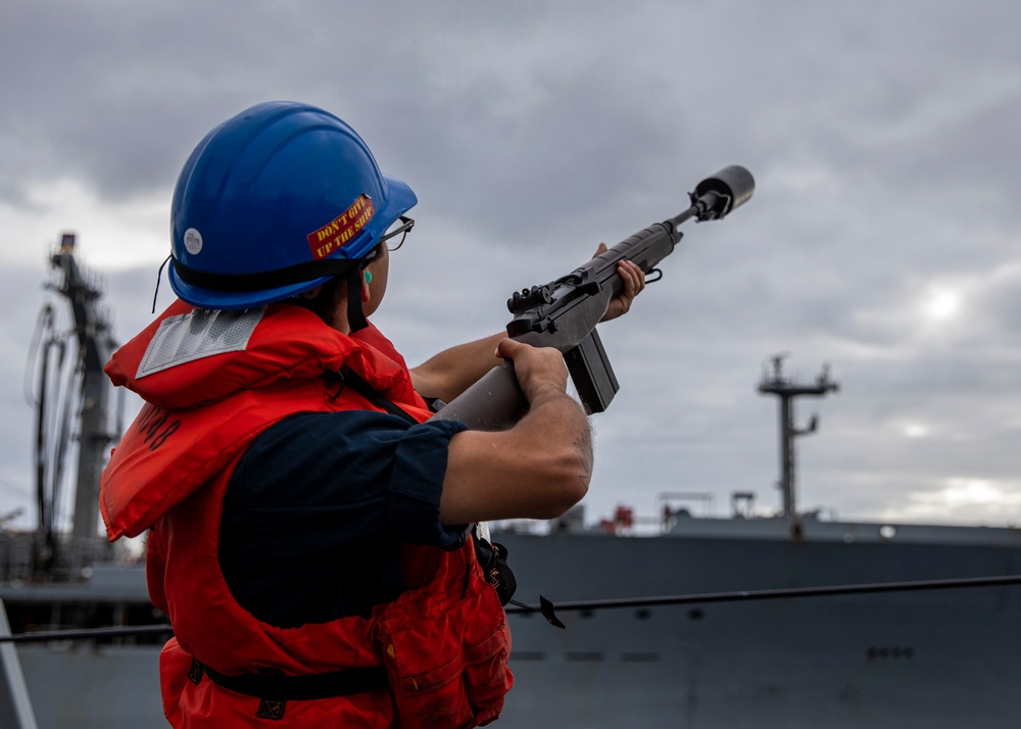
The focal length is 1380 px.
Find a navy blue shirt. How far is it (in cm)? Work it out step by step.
Location: (332, 513)
Edge pixels: (232, 590), (456, 421)
Apparent size = √((456 − 232)² + (590 − 421)²) = 281 px
Physical size ≈ 31.5 cm
Distance from the camera = focal length × physical size ÷ apparent size = 1380 × 31.5 ÷ 281 = 154.7 cm
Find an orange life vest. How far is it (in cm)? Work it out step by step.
Location: (184, 534)
Edge pixels: (150, 326), (407, 727)
Apparent size = √((407 − 150)² + (727 − 326)²) = 476 px
Physical size ≈ 55.3 cm
Distance from the camera = focal length × physical size ÷ apparent size = 1380 × 55.3 ÷ 476 = 160.3 cm
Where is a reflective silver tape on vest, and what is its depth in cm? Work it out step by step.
Location: (198, 337)
Edge pixels: (138, 366), (264, 312)
Apparent size = √((264 − 138)² + (366 − 312)²) = 137 px
Physical size ≈ 16.1 cm
Distance from the camera = focal length × physical size ÷ apparent size = 1380 × 16.1 ÷ 137 = 162.2 cm
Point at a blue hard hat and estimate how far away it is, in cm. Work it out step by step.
Location: (276, 207)
Edge pixels: (169, 266), (372, 156)
Apparent size = √((372 − 169)² + (266 − 156)²) = 231 px
Physical size ≈ 28.1 cm
Distance from the camera = focal length × physical size ÷ apparent size = 1380 × 28.1 ÷ 231 = 167.9 cm
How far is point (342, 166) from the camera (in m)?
1.731
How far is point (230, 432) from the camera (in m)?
1.536
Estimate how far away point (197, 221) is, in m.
1.676
